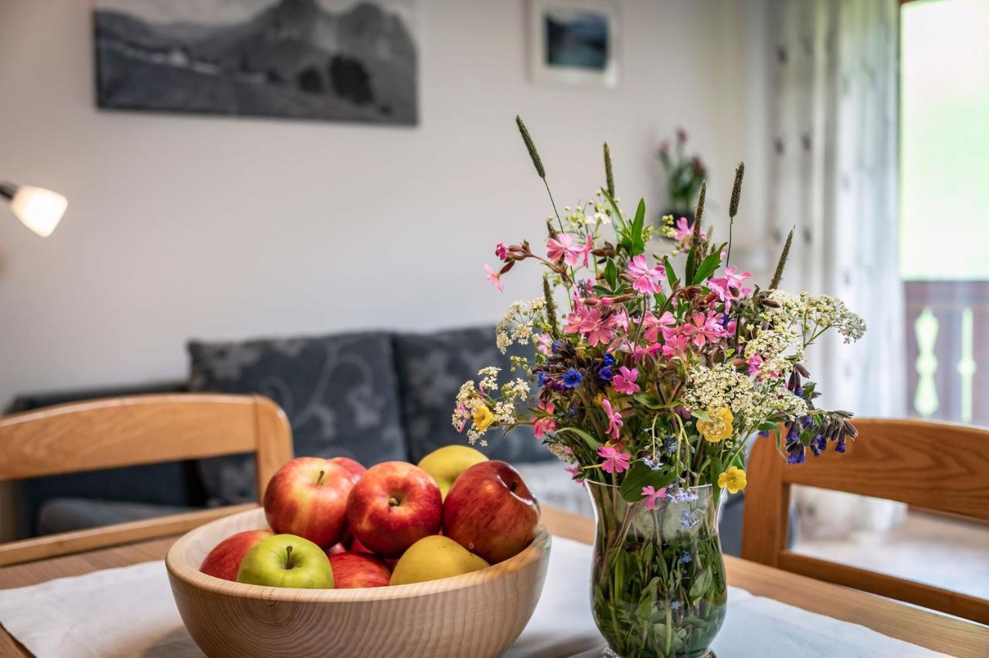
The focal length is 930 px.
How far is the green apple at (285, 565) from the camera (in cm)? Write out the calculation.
Edges: (238, 568), (333, 575)
True size: about 8.4 cm
Size in pixels = sqrt((333 - 238)^2 + (575 - 568)^2) = 95 px
Depth = focal length * true size / size in pixels = 930 * 8.4 / 95 = 82.2 cm
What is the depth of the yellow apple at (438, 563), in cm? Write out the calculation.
Edges: (389, 581), (488, 563)
True size: about 9.2 cm
Size in pixels = sqrt((488 - 389)^2 + (581 - 563)^2) = 101 px
Depth = focal length * true size / size in pixels = 930 * 9.2 / 101 = 84.7 cm
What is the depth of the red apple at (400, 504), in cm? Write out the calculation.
Edges: (346, 510), (442, 510)
True size: about 9.4 cm
Size in pixels = 442 - 346 = 96 px
Depth = focal length * true size / size in pixels = 930 * 9.4 / 96 = 91.1 cm
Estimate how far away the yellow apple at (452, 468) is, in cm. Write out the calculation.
Edges: (442, 500), (488, 458)
True size: about 7.0 cm
Size in pixels = sqrt((488 - 442)^2 + (500 - 458)^2) = 62 px
Depth = focal length * true size / size in pixels = 930 * 7.0 / 62 = 105.0 cm
